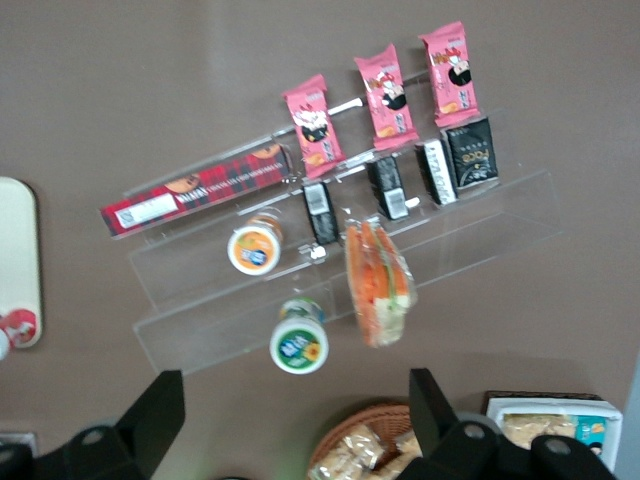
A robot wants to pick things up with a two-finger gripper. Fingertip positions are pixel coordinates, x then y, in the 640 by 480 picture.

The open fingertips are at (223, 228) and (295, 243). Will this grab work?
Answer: Yes

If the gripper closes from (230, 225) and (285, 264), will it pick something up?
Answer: Yes

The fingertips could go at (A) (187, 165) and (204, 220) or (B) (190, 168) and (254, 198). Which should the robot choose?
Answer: A

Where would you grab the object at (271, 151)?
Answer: [[192, 166], [211, 214]]

